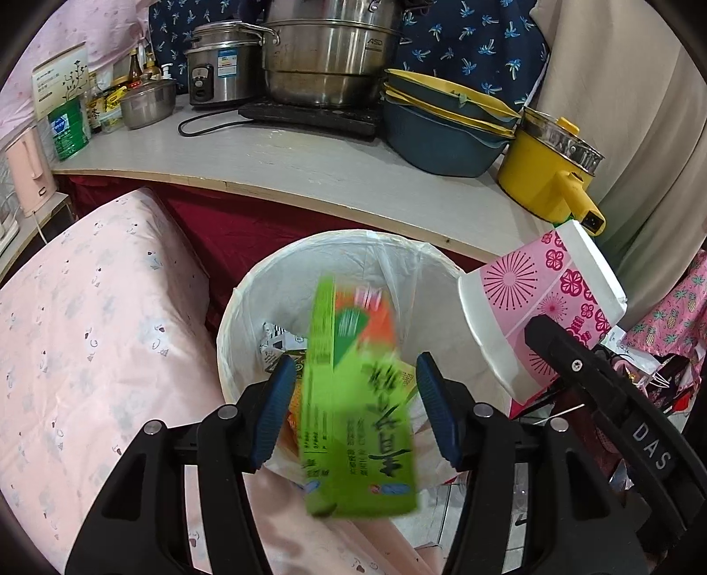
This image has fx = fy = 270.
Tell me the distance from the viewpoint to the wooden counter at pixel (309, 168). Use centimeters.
I'd say 33.9 cm.
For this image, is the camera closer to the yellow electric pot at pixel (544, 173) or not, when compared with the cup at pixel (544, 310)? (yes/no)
no
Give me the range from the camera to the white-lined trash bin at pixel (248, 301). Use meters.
Depth: 0.221 m.
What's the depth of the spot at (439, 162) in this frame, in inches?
Somewhere near 14.4 in.
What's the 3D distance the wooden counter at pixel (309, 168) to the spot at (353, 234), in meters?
They're about 0.134 m apart.
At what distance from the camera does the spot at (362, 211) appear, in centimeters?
Estimated at 28.6 cm.
